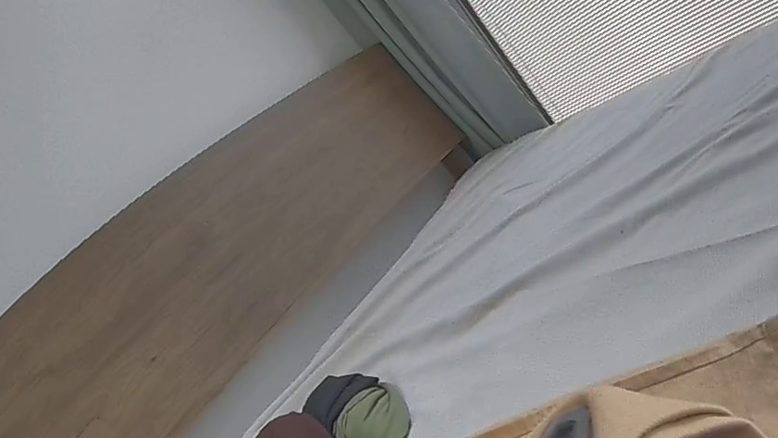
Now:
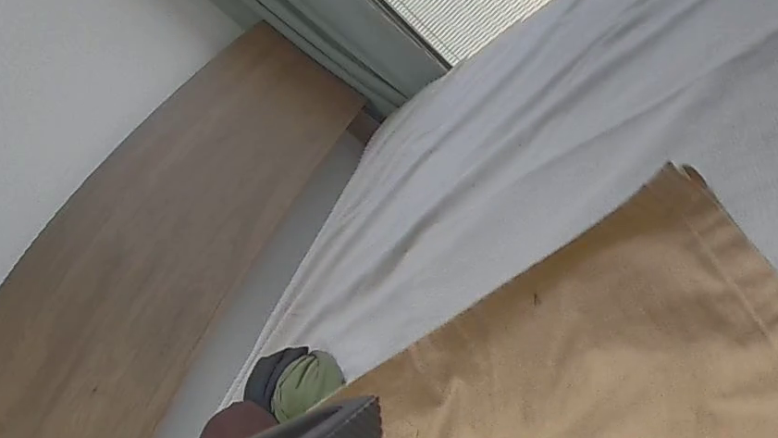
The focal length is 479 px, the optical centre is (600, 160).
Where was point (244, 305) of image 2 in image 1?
[314, 311]
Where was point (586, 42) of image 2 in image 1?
[695, 134]
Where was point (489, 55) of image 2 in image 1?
[592, 119]
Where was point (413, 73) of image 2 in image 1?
[513, 119]
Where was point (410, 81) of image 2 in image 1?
[509, 126]
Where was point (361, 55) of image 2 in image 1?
[466, 92]
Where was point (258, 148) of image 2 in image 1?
[354, 164]
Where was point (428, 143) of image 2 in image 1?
[522, 198]
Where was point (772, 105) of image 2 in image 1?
out of view
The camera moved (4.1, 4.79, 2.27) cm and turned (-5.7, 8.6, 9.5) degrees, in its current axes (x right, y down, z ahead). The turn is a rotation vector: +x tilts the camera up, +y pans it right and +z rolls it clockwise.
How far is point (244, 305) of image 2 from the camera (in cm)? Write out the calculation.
Same point in image 1: (314, 311)
Lens distortion: too large to triangulate
Estimated depth ≈ 84.8 cm
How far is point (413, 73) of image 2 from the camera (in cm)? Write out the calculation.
Same point in image 1: (513, 119)
Lens distortion: too large to triangulate
Estimated depth ≈ 125.2 cm
